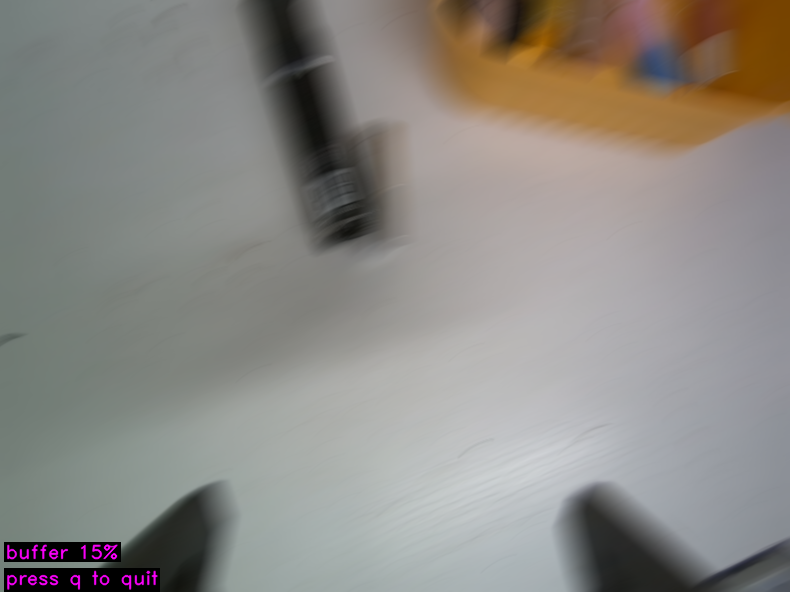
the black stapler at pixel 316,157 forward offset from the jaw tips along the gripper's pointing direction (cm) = 15.9
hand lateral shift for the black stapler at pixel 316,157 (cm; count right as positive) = -5.3
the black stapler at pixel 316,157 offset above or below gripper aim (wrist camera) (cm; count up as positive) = +6.9
